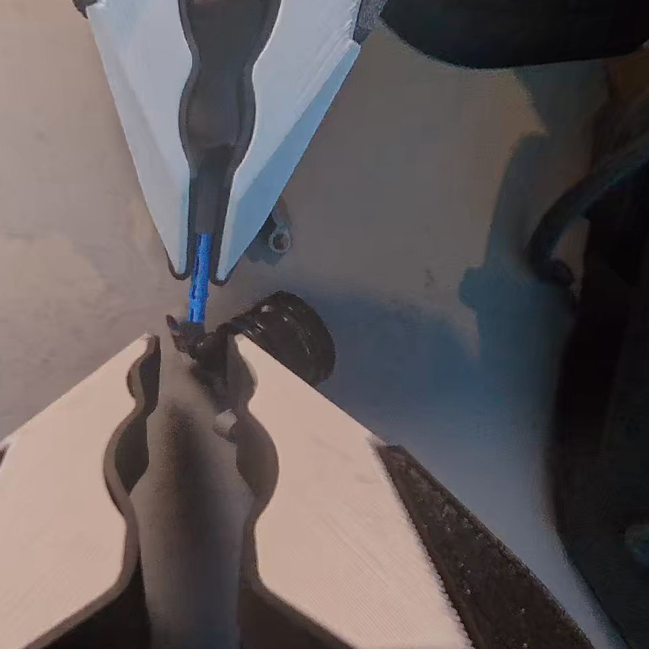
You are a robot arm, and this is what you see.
What's the depth to pixel (478,475)?
Close to 0.196 m.
What's the depth to pixel (394,625)?
Close to 0.066 m.
What's the depth to pixel (486,60)?
Close to 0.284 m.
What's the depth to pixel (326,626)?
Close to 0.064 m.
What's the depth to pixel (331,117)?
Close to 0.234 m.
What's the depth to pixel (153,520)?
Close to 0.140 m.
